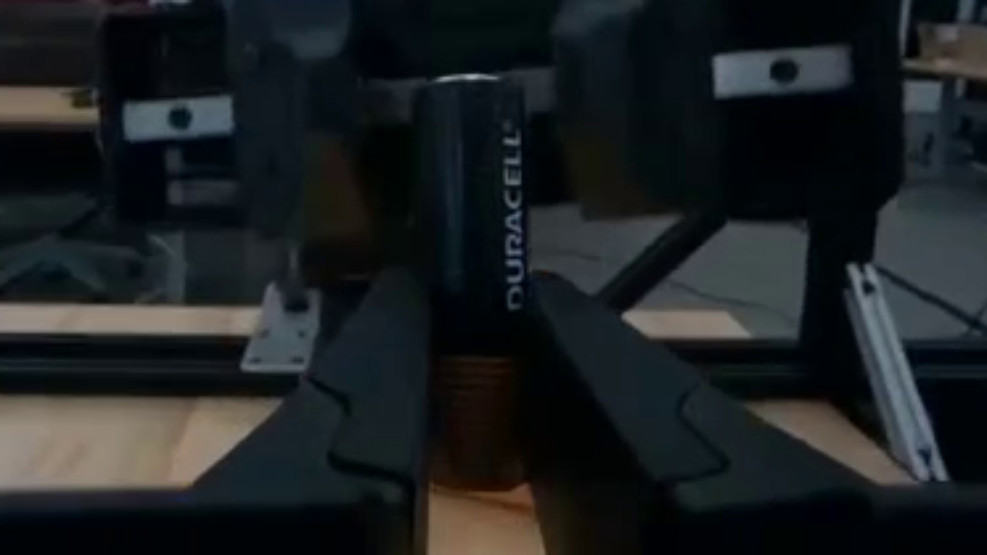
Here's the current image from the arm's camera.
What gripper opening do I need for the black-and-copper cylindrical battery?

0.012m.

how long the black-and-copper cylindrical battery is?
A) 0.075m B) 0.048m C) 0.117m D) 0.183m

B

